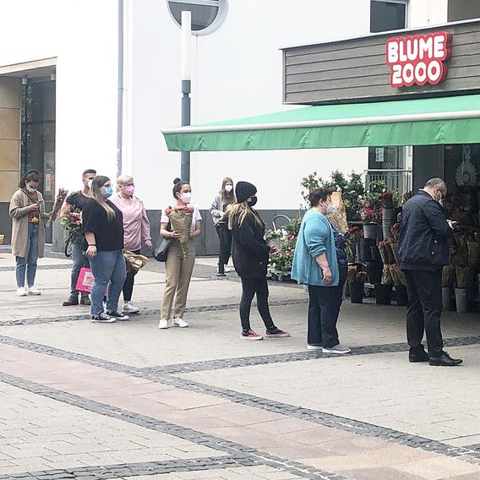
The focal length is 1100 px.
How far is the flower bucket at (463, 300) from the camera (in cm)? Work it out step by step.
Edges: (461, 287), (463, 313)
Physical size ≈ 32.7 cm
Size in pixels = √((463 - 461)² + (313 - 287)²) = 26 px
Distance from the camera = focal length × physical size / size in pixels = 1100 × 32.7 / 26 = 1383.5 cm
